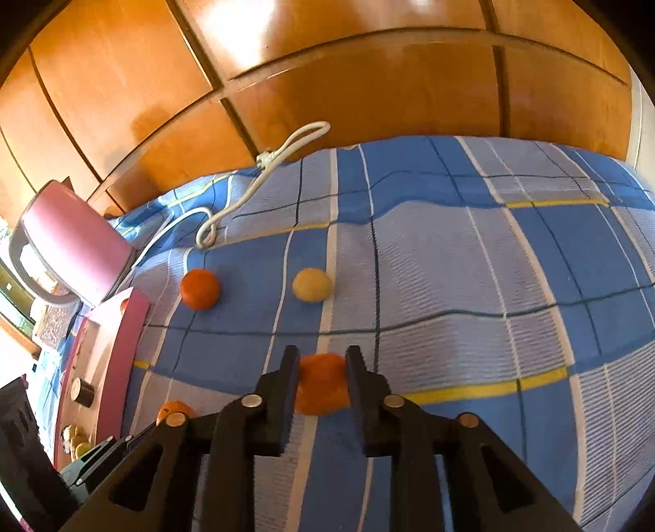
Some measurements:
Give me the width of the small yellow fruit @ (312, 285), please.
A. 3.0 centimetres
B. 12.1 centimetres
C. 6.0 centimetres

A

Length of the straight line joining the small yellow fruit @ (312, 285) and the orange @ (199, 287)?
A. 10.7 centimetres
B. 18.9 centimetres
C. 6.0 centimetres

A

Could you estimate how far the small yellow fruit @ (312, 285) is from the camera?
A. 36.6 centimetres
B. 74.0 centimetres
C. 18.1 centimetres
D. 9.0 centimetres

C

